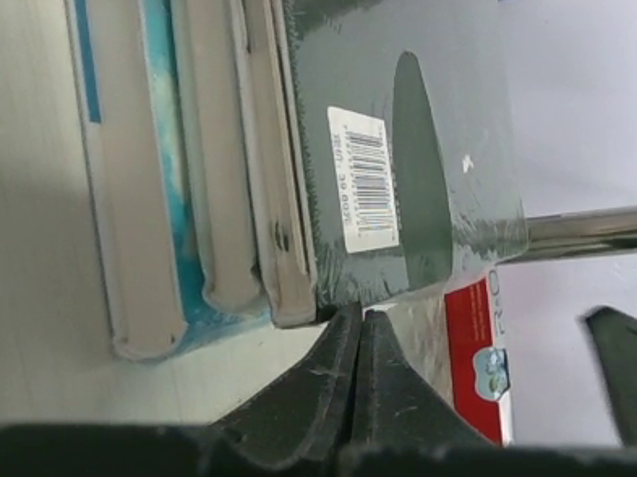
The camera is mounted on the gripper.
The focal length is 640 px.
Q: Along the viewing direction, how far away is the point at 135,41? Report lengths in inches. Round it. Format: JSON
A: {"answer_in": 6}
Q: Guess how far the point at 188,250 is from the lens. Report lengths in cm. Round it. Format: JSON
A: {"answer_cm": 16}
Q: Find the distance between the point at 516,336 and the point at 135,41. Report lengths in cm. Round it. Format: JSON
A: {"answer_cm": 59}
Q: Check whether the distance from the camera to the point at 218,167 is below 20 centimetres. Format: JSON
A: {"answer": true}
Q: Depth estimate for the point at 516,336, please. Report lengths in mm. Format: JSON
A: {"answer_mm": 668}
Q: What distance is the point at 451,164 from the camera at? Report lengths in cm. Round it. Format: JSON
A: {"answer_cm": 22}
